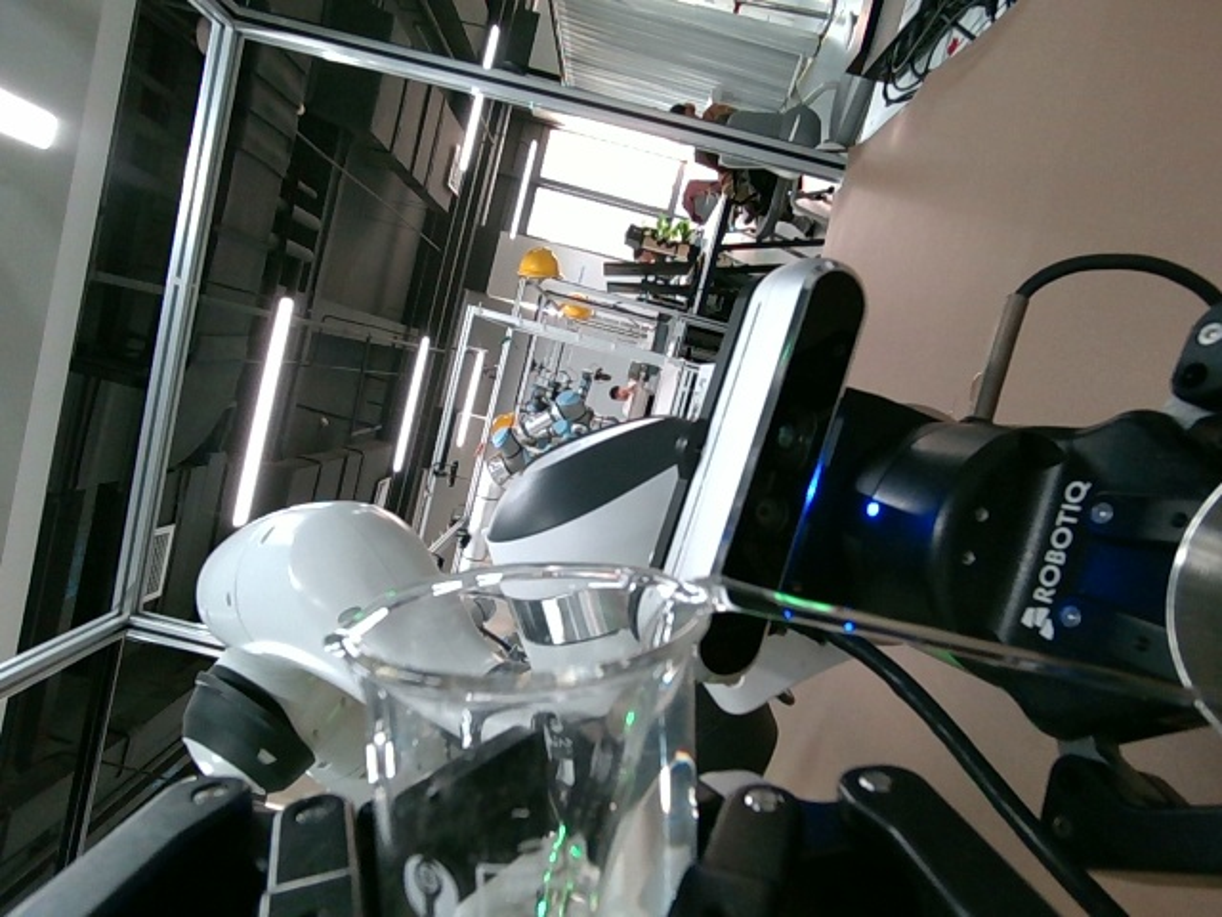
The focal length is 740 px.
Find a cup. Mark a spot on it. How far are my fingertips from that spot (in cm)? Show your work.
Where the fingertips would meet: at (566, 730), depth ~ 16.4 cm
Cup: at (531, 768), depth ~ 9.8 cm
Forward = object depth - fingertip depth = 9.8 - 16.4 = -6.6 cm
Right of the fingertips ~ 0.0 cm
Down from the fingertips ~ -1.9 cm
Straight-line distance = sqrt(forward**2 + right**2 + down**2) = sqrt((-6.6)**2 + 0.0**2 + (-1.9)**2) = 6.9 cm
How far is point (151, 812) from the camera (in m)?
0.095
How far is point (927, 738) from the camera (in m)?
0.605
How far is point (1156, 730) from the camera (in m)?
0.167
